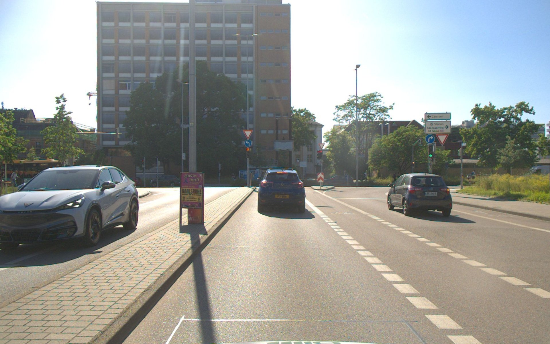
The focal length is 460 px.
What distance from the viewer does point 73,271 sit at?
6327 mm

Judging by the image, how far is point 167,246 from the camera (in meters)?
8.48

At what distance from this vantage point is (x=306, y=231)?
1197cm

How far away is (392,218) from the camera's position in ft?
51.3

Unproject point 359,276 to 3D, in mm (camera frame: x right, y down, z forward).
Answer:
(1204, 1540, 6997)

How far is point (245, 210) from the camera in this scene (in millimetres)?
17835

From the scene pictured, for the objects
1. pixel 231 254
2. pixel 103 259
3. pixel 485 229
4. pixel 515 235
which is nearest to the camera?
pixel 103 259

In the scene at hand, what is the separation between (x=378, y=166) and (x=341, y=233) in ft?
197

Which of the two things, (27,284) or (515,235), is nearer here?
(27,284)

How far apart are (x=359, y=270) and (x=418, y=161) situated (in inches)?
2449

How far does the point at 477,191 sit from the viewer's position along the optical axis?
96.6ft

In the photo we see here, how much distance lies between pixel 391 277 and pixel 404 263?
43.5 inches

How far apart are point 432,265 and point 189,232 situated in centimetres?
518

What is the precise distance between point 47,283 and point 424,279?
5095 mm

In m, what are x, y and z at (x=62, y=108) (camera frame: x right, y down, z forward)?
(-13.44, -3.58, 28.67)

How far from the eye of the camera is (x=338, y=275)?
7.01 metres

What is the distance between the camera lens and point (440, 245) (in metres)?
10.1

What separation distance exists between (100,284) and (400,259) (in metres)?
5.15

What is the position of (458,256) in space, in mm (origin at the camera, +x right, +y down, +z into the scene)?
(3416, 1593, 8826)

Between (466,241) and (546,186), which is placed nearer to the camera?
(466,241)

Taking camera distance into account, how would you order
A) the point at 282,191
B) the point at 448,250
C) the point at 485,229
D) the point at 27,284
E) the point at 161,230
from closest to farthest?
the point at 27,284
the point at 448,250
the point at 161,230
the point at 485,229
the point at 282,191

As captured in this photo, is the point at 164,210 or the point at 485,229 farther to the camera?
the point at 164,210

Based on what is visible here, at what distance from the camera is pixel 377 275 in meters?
7.10
